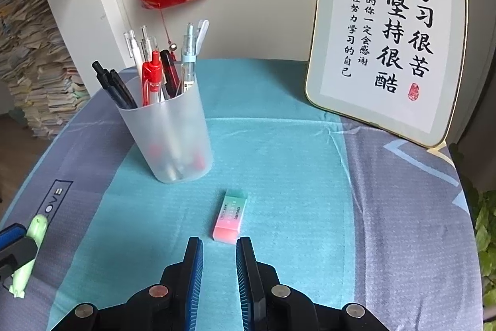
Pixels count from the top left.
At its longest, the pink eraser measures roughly 0.046 meters.
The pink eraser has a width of 0.020 meters.
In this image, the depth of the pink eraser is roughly 0.199 meters.
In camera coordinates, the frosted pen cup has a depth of 0.196 meters.
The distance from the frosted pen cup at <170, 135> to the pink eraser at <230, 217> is 0.082 meters.
